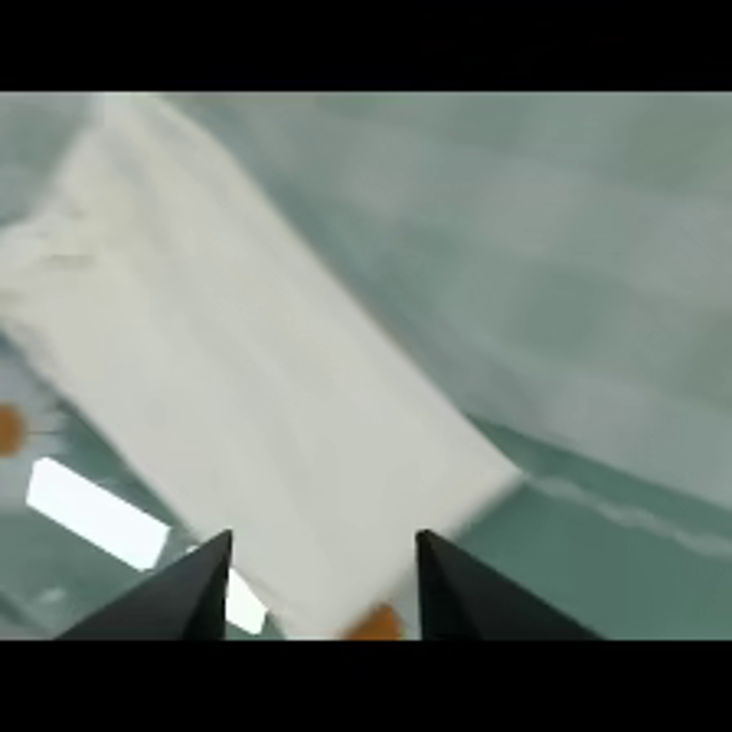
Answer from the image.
Depth-wise, the point at (383, 593) exceeds the point at (694, 508) by 8.2 cm.
Relative to the camera, the point at (661, 377) sits at a depth of 32.1 cm.
Taking depth into account, the point at (279, 308) and the point at (661, 377) are 19.5 cm apart.
Ranking the point at (531, 334) and the point at (279, 308) by depth, the farther comes out as the point at (279, 308).
The camera's distance to the point at (661, 442) comes out to 32.7 cm.
The distance between the lens and the point at (465, 501) is 37.3 cm.
